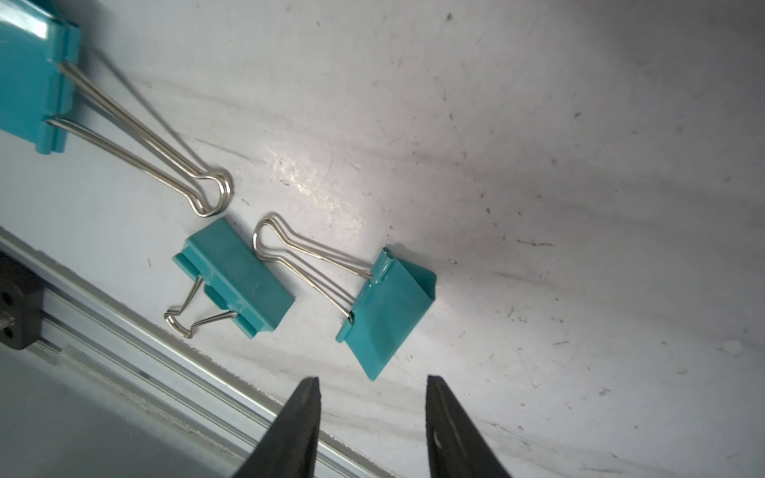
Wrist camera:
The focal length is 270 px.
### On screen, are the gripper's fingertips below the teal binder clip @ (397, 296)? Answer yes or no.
Yes

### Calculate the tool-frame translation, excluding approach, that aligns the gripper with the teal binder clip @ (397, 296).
9 millimetres right; 21 millimetres up

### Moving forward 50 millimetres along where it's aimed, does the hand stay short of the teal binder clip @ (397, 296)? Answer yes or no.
No

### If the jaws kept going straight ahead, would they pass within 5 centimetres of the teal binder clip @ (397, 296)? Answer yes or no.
Yes

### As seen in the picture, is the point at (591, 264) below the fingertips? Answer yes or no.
No

